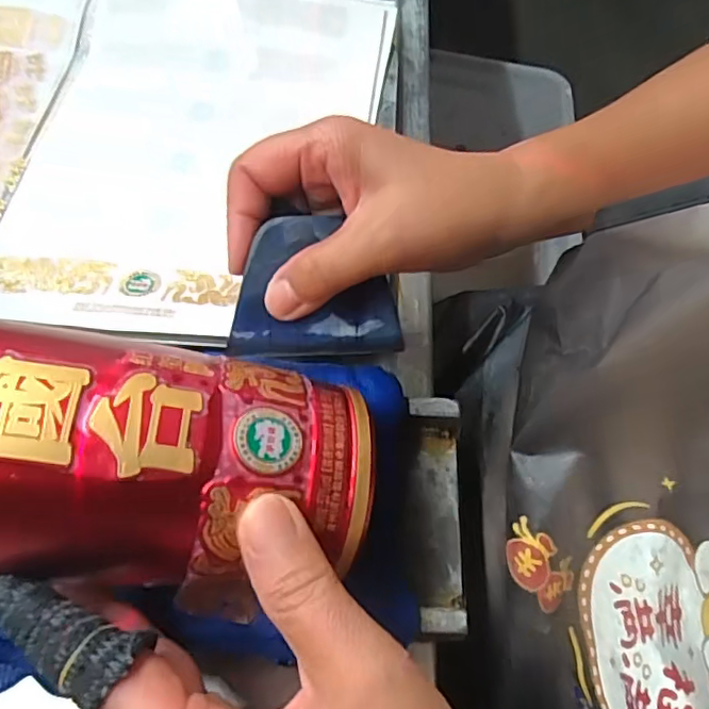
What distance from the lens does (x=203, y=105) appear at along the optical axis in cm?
42.1

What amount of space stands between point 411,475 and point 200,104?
304 mm

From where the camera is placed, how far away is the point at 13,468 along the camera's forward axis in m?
0.165

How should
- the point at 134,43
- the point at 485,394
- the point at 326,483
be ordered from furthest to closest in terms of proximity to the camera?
the point at 134,43 > the point at 485,394 > the point at 326,483

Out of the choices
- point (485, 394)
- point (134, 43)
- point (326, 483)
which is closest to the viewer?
point (326, 483)

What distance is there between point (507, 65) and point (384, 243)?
1.065m

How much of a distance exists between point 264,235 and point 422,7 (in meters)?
0.337

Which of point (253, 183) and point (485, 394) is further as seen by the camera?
point (485, 394)

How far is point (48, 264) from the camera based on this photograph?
1.110 feet

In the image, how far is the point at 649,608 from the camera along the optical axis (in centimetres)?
20.8

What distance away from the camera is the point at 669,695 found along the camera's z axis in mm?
190

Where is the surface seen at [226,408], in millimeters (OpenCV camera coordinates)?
(-41, 17, 192)

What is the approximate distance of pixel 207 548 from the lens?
0.183 metres

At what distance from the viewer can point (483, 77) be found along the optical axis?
111.3cm

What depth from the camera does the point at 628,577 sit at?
8.67 inches

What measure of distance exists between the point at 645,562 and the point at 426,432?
4.35 inches

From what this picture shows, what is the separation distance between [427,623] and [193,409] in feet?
0.419

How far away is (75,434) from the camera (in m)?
0.171

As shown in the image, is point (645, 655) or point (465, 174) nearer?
point (645, 655)

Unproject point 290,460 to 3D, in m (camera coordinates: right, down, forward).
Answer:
(-0.021, 0.034, 0.191)

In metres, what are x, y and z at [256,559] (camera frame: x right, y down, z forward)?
(-0.028, 0.059, 0.170)

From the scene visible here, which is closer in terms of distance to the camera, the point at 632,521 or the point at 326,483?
the point at 326,483

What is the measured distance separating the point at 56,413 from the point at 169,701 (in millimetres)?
85
